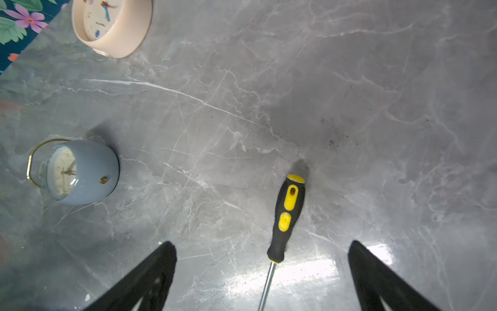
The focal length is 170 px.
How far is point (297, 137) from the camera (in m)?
0.184
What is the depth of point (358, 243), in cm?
8.8
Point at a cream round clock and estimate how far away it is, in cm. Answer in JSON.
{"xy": [111, 24], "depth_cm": 25.0}
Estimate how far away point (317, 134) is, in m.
0.178
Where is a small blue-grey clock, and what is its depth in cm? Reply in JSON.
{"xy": [80, 167], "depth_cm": 22.4}
